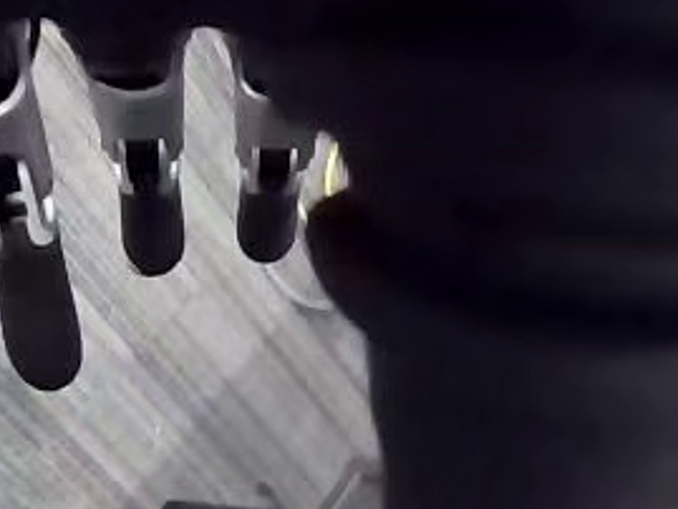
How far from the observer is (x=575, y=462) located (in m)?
0.065

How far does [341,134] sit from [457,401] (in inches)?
1.01

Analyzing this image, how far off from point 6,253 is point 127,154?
34mm

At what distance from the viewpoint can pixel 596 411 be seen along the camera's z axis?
6.3cm

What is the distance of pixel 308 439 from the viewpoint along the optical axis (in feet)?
2.568

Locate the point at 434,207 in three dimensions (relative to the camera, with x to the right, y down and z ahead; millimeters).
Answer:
(8, -4, 66)

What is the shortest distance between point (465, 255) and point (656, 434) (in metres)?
0.021

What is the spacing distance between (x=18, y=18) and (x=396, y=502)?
7.5cm

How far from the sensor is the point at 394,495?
7.8 centimetres

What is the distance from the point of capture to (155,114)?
0.476 ft

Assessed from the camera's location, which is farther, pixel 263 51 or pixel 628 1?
pixel 263 51

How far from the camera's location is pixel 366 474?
0.462 meters

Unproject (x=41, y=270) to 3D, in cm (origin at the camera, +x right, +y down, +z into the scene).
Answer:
(-5.6, 0.3, 14.0)

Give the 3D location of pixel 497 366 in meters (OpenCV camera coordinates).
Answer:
(0.013, 0.009, 0.064)

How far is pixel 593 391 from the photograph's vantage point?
0.205 ft

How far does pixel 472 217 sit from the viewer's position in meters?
0.064

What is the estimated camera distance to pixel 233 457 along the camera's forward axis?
718 millimetres
